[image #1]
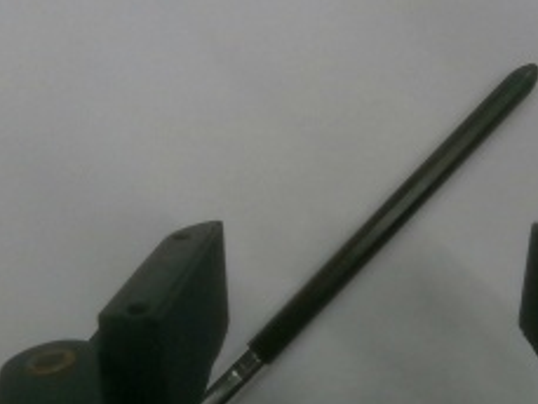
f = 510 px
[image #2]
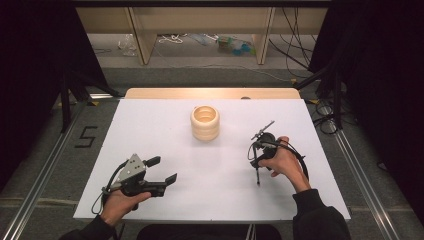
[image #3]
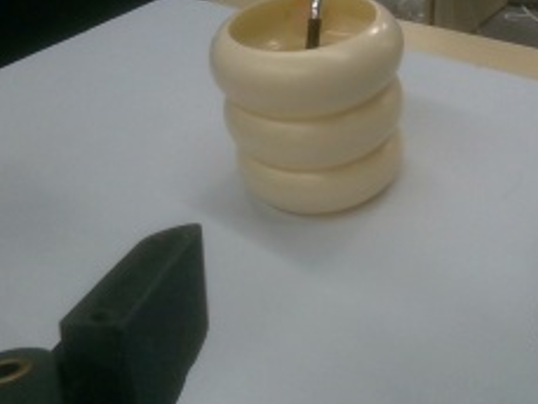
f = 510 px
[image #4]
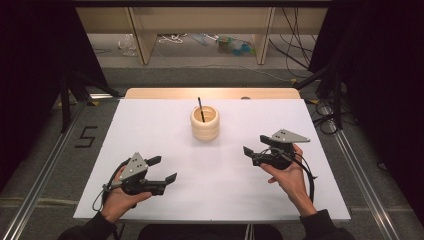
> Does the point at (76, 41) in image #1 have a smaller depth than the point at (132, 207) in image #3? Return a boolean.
true
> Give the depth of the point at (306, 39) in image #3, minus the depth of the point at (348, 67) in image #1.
0.171 meters
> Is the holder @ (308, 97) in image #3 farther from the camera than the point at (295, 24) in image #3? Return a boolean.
false
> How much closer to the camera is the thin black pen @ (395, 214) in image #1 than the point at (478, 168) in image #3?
0.178 meters
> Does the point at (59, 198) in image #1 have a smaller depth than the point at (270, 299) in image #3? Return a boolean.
true
